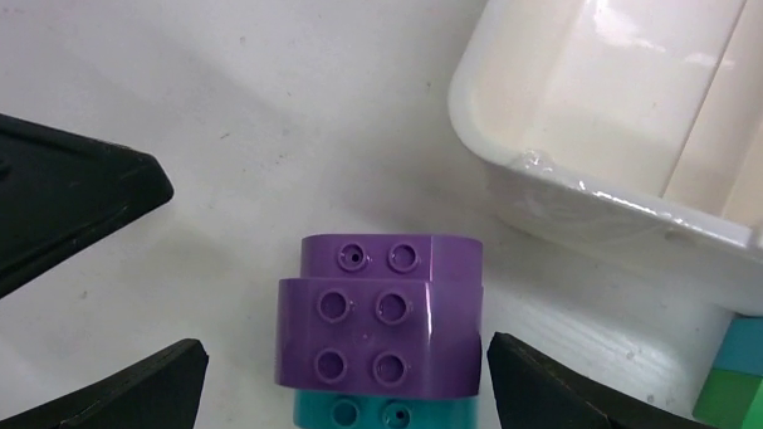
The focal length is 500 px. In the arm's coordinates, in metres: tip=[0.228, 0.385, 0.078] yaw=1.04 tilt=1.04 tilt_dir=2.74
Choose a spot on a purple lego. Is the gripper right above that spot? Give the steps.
Purple lego: at (370, 328)
Spot straight below the gripper: (345, 347)
Error right in the image ≈ 0.010 m
Error up in the image ≈ 0.004 m
Image right, in the arm's axes = (cos(yaw), sin(yaw)) = (cos(1.04), sin(1.04)) = (0.506, 0.862)
Image up, in the arm's axes = (-sin(yaw), cos(yaw)) = (-0.862, 0.506)
Move = error right × image right + error up × image up = 0.010 × (0.506, 0.862) + 0.004 × (-0.862, 0.506) = (0.002, 0.011) m
Target = tip + move = (0.228, 0.385) + (0.002, 0.011) = (0.230, 0.396) m
Distance to move = √(0.002² + 0.011²) = 0.011 m
Lined up (within 0.02 m)? 0.011 < 0.02, so yes
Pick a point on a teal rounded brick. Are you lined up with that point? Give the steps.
Teal rounded brick: at (449, 420)
Spot straight below the gripper: (345, 347)
Error right in the image ≈ 0.030 m
Error up in the image ≈ -0.023 m
Image right, in the arm's axes = (cos(yaw), sin(yaw)) = (cos(1.04), sin(1.04)) = (0.506, 0.862)
Image up, in the arm's axes = (-sin(yaw), cos(yaw)) = (-0.862, 0.506)
Move = error right × image right + error up × image up = 0.030 × (0.506, 0.862) + (-0.023) × (-0.862, 0.506) = (0.035, 0.014) m
Target = tip + move = (0.228, 0.385) + (0.035, 0.014) = (0.263, 0.399) m
Distance to move = √(0.035² + 0.014²) = 0.038 m
Lined up (within 0.02 m)? 0.038 ≥ 0.02, so no
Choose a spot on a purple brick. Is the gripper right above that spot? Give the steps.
Purple brick: at (353, 257)
Spot straight below the gripper: (345, 347)
Error right in the image ≈ 0.002 m
Error up in the image ≈ 0.027 m
Image right, in the arm's axes = (cos(yaw), sin(yaw)) = (cos(1.04), sin(1.04)) = (0.506, 0.862)
Image up, in the arm's axes = (-sin(yaw), cos(yaw)) = (-0.862, 0.506)
Move = error right × image right + error up × image up = 0.002 × (0.506, 0.862) + 0.027 × (-0.862, 0.506) = (-0.022, 0.015) m
Target = tip + move = (0.228, 0.385) + (-0.022, 0.015) = (0.206, 0.400) m
Distance to move = √((-0.022)² + 0.015²) = 0.027 m
Lined up (within 0.02 m)? 0.027 ≥ 0.02, so no
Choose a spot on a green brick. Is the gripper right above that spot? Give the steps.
Green brick: at (730, 399)
Spot straight below the gripper: (345, 347)
Error right in the image ≈ 0.117 m
Error up in the image ≈ -0.018 m
Image right, in the arm's axes = (cos(yaw), sin(yaw)) = (cos(1.04), sin(1.04)) = (0.506, 0.862)
Image up, in the arm's axes = (-sin(yaw), cos(yaw)) = (-0.862, 0.506)
Move = error right × image right + error up × image up = 0.117 × (0.506, 0.862) + (-0.018) × (-0.862, 0.506) = (0.075, 0.092) m
Target = tip + move = (0.228, 0.385) + (0.075, 0.092) = (0.303, 0.477) m
Distance to move = √(0.075² + 0.092²) = 0.119 m
Lined up (within 0.02 m)? 0.119 ≥ 0.02, so no
